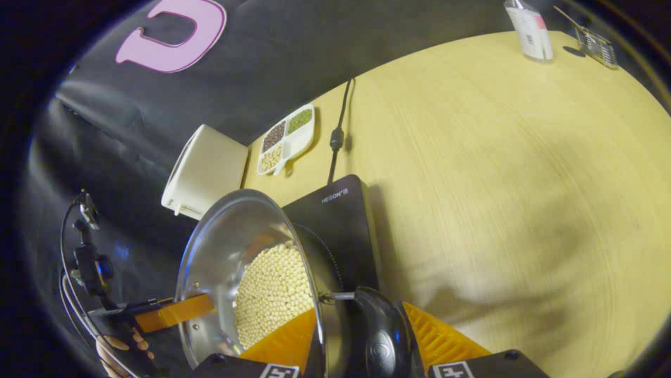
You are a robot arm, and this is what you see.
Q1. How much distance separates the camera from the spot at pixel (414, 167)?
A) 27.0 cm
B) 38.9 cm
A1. A

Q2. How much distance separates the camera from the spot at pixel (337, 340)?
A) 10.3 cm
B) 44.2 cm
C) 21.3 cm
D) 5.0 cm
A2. A

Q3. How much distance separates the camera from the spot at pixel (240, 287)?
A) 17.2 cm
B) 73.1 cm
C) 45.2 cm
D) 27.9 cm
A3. D

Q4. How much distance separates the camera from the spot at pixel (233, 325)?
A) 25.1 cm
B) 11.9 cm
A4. A

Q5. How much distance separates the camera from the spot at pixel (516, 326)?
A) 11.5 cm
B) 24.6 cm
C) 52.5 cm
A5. A

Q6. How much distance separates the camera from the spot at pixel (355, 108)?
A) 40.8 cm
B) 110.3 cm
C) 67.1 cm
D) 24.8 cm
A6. A

